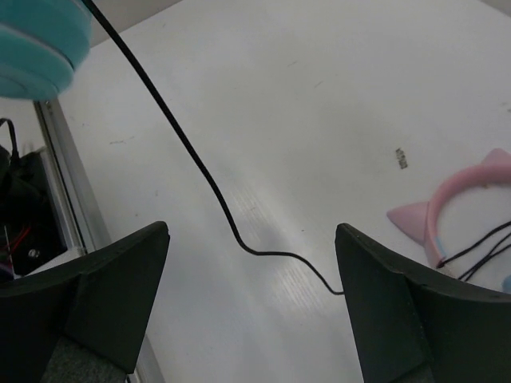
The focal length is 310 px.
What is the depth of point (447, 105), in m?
0.437
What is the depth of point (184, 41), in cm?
58.4
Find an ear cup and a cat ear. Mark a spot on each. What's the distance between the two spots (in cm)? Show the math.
Ear cup: pixel (45, 33), depth ≈ 13.7 cm
Cat ear: pixel (409, 217), depth ≈ 36.1 cm
Offset across the image ≈ 28.4 cm
Depth offset = 36.1 - 13.7 = 22.4 cm
Total distance = sqrt(offset across the image^2 + depth offset^2) = sqrt(28.4^2 + 22.4^2) = 36.2 cm
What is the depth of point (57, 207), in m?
0.455
